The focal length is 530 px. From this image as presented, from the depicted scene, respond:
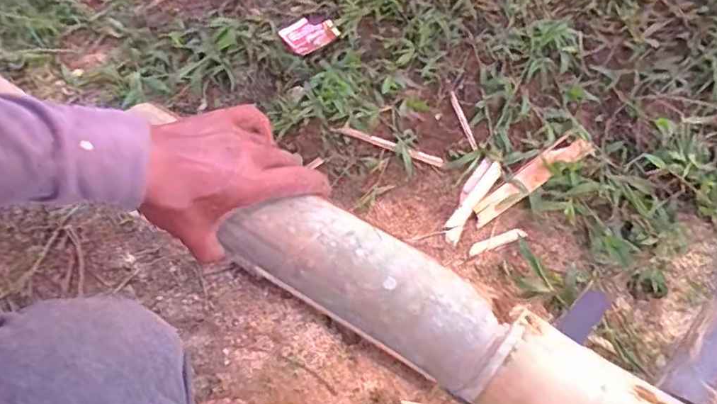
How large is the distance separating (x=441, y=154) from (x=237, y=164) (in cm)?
47.2

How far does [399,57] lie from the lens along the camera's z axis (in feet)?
2.893

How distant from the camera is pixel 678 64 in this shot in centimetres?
83.2

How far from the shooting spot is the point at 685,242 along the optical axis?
721 millimetres

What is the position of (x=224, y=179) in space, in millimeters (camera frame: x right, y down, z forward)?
(-98, -16, 404)

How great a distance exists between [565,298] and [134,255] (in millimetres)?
607

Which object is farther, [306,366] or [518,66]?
[518,66]

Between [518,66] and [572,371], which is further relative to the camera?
[518,66]

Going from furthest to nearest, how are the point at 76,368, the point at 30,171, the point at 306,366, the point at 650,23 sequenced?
the point at 650,23, the point at 306,366, the point at 30,171, the point at 76,368

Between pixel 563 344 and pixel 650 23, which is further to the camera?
pixel 650 23

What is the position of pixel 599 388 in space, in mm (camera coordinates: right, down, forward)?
(163, 126, 342)

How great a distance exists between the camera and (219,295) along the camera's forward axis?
2.443 ft

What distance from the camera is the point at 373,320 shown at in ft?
1.313

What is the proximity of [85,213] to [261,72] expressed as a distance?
34.8cm

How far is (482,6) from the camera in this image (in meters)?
0.938

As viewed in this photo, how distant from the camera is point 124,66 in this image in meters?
0.936

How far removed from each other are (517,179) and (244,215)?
18.73 inches

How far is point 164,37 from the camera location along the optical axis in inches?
36.94

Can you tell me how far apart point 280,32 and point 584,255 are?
0.620m

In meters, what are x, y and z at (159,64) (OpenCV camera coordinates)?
(-0.325, -0.225, 0.918)

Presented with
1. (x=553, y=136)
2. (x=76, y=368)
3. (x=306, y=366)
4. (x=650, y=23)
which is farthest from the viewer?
(x=650, y=23)

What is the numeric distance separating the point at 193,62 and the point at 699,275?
0.840m

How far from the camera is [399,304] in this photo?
1.262 feet
